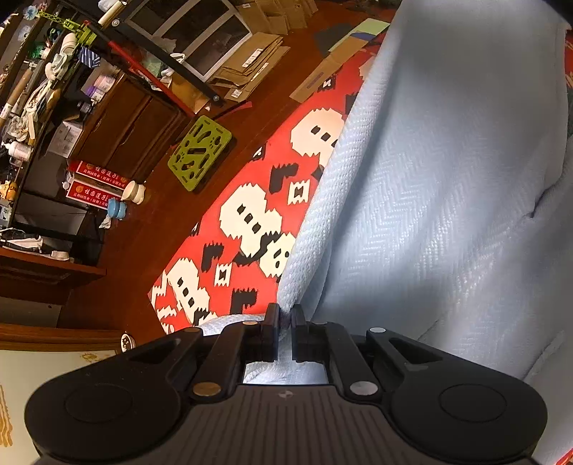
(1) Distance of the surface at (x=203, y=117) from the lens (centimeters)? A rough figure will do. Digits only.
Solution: 106
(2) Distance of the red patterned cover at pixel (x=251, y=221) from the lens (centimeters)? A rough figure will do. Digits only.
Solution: 29
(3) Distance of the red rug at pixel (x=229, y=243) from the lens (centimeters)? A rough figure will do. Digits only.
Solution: 30
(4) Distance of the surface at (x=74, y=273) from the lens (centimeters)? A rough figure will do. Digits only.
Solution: 125
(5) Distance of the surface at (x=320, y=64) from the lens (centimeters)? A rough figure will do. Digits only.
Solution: 90
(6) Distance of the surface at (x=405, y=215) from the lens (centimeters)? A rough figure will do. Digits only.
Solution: 18
